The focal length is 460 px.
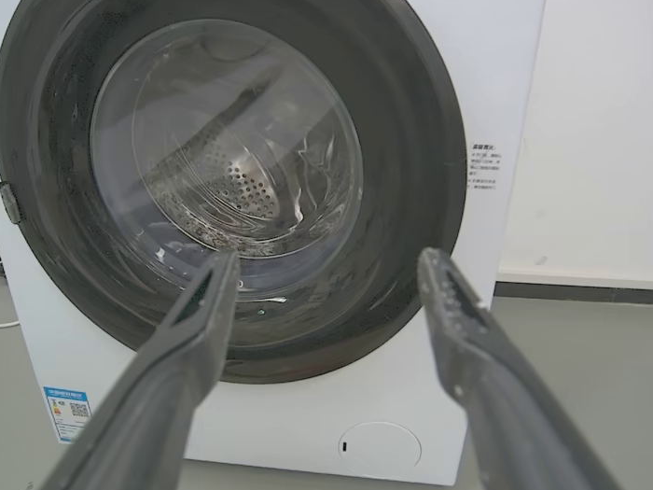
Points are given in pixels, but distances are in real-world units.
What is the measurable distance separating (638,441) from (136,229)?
0.880 metres

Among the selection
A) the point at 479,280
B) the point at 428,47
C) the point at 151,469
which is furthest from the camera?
the point at 479,280

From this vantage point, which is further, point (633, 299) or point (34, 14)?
point (633, 299)

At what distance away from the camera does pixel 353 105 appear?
0.432m

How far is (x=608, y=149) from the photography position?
100.1cm

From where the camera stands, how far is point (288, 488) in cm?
70.1

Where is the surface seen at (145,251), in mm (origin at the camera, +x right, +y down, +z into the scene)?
(-220, 7, 550)

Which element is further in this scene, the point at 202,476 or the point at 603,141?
the point at 603,141

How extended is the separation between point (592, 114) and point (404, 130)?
764mm

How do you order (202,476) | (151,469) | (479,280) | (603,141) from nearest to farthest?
(151,469)
(479,280)
(202,476)
(603,141)

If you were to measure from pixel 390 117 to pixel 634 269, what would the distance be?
0.996 metres

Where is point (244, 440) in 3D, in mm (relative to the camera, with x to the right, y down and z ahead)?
(-121, 287, 676)

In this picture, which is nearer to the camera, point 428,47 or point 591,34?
point 428,47

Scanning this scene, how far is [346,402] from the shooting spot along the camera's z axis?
624mm

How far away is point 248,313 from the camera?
21.44 inches

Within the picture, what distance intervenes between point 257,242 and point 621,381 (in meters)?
0.815

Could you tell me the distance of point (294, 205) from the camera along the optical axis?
54.4 cm

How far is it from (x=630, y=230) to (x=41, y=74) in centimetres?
118.5

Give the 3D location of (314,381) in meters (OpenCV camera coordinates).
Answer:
(-0.017, 0.180, 0.611)

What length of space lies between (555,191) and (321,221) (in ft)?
2.471

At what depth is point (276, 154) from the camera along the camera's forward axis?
1.705 ft

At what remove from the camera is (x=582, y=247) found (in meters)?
1.103

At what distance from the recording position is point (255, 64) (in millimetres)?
460
